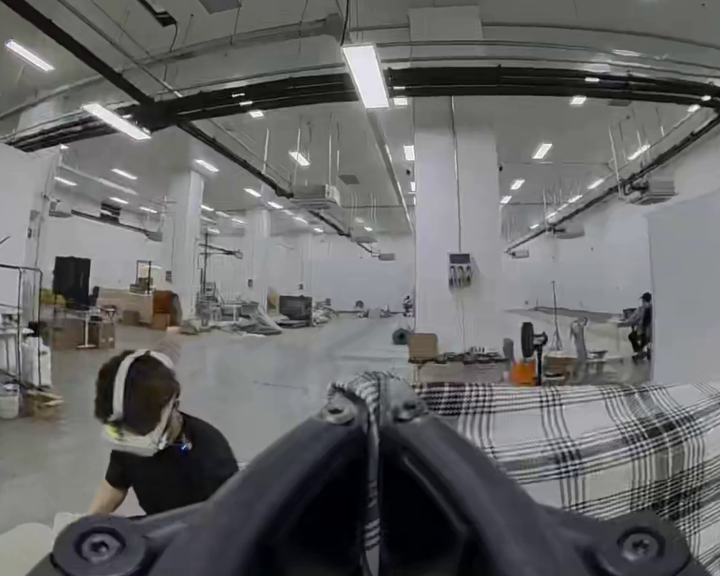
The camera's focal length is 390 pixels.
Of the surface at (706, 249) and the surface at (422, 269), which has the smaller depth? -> surface at (706, 249)
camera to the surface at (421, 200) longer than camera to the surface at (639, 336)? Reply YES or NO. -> NO
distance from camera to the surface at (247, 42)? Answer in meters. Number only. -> 3.80
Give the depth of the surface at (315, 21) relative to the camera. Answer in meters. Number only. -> 3.46
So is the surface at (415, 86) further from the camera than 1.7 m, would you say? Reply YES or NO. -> YES
